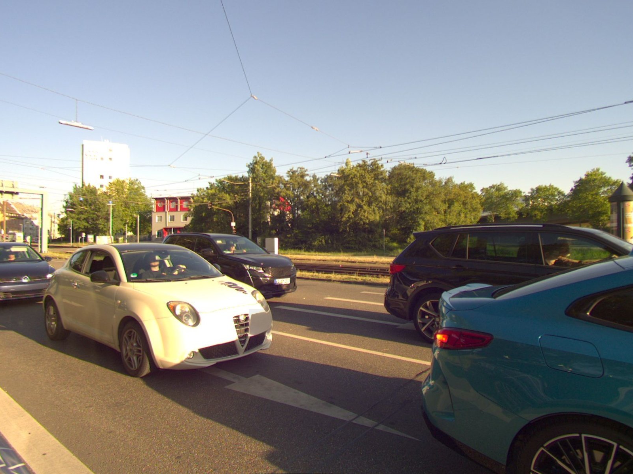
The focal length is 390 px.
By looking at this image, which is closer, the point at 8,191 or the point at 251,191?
the point at 8,191

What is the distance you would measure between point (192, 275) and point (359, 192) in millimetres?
43103

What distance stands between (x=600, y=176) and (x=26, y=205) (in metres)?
92.6

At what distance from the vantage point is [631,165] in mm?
62139

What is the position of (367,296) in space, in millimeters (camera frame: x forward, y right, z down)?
(10552, 1348, 1545)

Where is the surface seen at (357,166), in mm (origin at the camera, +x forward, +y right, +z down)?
(49262, 5047, -8471)

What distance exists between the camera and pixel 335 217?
1917 inches

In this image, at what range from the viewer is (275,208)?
55.9 m

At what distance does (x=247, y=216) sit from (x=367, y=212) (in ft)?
82.9

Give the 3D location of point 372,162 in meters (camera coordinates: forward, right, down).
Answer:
(48.21, 6.74, -8.78)

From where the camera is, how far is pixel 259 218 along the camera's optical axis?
62408mm

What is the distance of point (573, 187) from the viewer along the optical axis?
258 feet

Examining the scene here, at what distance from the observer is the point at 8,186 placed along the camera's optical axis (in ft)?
115

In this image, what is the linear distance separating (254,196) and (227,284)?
59.3 m

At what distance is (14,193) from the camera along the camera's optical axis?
114 feet

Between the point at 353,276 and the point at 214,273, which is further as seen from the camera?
the point at 353,276

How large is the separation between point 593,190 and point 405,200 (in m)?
48.0

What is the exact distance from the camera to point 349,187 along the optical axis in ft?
156

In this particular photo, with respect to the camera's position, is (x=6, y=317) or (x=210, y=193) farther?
(x=210, y=193)

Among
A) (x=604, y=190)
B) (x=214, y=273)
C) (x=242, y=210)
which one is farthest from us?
(x=604, y=190)

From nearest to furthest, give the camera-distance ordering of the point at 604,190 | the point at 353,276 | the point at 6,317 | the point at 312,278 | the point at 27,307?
the point at 6,317 < the point at 27,307 < the point at 312,278 < the point at 353,276 < the point at 604,190

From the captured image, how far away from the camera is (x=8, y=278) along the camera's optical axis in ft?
27.3

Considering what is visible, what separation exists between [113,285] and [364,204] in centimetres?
4479
